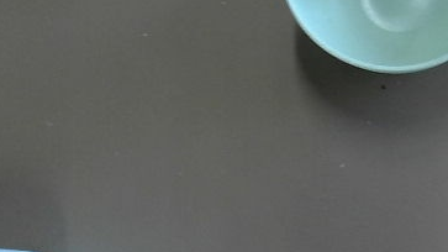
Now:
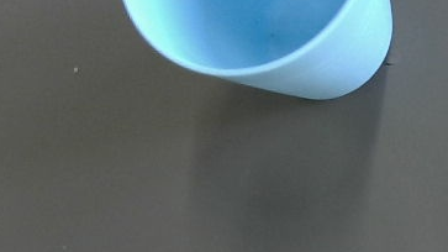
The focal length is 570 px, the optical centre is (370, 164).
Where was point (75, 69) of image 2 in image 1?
out of view
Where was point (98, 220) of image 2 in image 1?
out of view
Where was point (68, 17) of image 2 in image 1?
out of view
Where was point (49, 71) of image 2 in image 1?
out of view
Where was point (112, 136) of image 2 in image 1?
out of view
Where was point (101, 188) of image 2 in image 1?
out of view
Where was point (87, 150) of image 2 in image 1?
out of view
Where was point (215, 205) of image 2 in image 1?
out of view
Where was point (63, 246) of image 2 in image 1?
out of view
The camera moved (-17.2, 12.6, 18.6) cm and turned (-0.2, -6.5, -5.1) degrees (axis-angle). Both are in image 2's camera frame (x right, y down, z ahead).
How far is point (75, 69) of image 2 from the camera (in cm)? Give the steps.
Same point in image 1: out of view, so can't triangulate
Estimated depth ≈ 25.3 cm
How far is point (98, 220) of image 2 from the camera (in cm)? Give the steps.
Same point in image 1: out of view, so can't triangulate
Estimated depth ≈ 24.4 cm
